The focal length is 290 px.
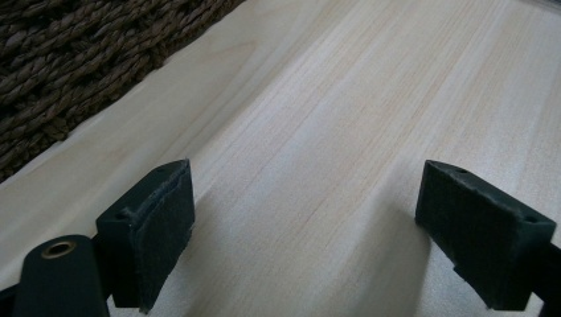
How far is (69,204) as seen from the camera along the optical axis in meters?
0.10

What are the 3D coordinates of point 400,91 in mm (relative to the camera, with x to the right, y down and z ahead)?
(55, -31, 132)

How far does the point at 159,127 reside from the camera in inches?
4.78

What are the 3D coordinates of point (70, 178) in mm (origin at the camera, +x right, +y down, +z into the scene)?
(-81, 8, 110)

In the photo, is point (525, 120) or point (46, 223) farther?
point (525, 120)

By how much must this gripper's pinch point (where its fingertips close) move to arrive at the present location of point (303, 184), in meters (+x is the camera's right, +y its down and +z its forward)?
(-0.001, 0.002, -0.003)

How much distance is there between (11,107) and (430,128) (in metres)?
0.16

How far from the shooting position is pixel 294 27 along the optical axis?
0.497 feet

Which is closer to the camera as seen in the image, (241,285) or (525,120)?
(241,285)

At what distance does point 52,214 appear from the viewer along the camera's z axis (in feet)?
0.34

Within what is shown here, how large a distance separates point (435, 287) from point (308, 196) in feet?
0.17

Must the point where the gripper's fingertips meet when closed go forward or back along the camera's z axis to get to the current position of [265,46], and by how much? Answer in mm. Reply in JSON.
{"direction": "forward", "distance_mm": 31}

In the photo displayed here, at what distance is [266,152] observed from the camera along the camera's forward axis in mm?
117

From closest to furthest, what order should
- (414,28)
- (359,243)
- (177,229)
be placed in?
(177,229) → (359,243) → (414,28)

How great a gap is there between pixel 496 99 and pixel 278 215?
0.370ft

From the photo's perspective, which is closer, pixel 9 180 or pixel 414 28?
pixel 9 180

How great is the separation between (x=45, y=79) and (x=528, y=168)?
7.26 inches

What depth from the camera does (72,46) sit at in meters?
0.10

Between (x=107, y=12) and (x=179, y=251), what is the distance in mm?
91

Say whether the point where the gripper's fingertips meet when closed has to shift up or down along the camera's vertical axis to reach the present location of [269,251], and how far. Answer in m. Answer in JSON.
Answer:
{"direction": "down", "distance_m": 0.025}

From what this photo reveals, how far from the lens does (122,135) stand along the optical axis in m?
0.12

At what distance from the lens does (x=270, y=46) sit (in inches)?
5.69

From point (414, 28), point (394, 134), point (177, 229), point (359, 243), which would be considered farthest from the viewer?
point (414, 28)

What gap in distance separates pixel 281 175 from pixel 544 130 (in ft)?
0.38

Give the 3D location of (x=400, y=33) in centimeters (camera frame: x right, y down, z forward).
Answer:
(6.3, -6.6, 15.0)

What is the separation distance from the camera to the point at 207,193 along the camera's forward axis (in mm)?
108

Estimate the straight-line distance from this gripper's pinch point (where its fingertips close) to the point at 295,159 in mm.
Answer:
8
